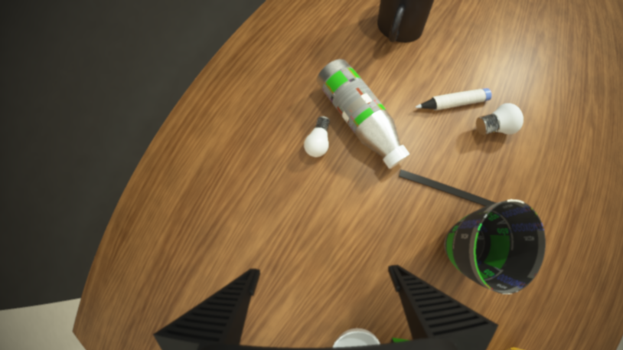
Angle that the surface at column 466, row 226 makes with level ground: 85 degrees
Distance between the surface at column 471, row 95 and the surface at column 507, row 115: 6 centimeters
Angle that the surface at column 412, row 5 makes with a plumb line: 0 degrees
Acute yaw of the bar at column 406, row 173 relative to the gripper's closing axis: 20 degrees
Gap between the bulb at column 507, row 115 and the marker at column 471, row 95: 2 centimeters
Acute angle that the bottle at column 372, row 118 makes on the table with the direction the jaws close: 59 degrees
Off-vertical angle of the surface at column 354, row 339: 90 degrees
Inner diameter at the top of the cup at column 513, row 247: 9 centimeters
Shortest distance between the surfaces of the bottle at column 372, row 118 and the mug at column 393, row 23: 7 centimeters
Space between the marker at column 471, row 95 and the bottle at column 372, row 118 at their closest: 5 centimeters
